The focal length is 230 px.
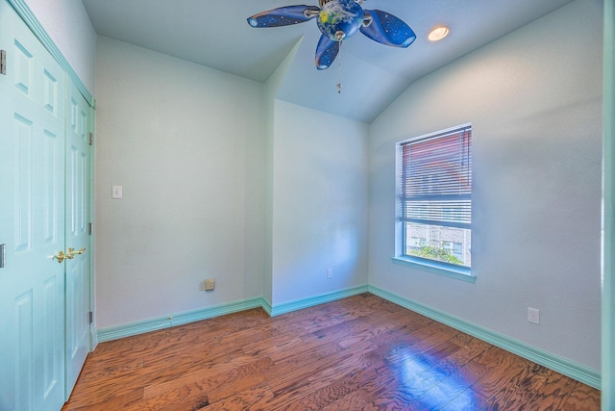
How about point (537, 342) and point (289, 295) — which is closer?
point (537, 342)

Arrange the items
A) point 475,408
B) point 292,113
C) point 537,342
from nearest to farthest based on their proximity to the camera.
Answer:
point 475,408 → point 537,342 → point 292,113

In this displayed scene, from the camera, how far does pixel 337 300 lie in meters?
3.01

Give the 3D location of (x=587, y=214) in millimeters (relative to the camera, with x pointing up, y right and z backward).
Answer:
(-60, 1955, -1639)

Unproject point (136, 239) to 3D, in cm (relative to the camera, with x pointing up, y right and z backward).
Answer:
(-32, -160, -220)

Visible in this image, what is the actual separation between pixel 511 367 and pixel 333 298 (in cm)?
173

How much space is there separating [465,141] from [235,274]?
2.84 m

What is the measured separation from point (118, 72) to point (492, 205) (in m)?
3.59

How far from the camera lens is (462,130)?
7.89 feet

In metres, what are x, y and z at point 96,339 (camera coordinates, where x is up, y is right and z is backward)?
(-1.15, -1.81, -2.01)

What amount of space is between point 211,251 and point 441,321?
254 centimetres

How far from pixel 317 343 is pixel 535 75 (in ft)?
9.40

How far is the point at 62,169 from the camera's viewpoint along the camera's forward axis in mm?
1419

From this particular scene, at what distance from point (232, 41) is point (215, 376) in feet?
9.05

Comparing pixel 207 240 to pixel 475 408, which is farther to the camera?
pixel 207 240

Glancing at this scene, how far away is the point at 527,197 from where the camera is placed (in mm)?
1922

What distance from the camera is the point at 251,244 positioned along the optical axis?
278cm

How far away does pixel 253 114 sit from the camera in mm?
2783

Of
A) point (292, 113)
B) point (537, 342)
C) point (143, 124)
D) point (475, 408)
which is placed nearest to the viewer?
point (475, 408)

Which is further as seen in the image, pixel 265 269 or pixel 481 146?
pixel 265 269

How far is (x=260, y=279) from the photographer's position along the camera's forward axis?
2.84 meters

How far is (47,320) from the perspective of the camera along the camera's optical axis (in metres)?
1.24

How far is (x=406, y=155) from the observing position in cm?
294
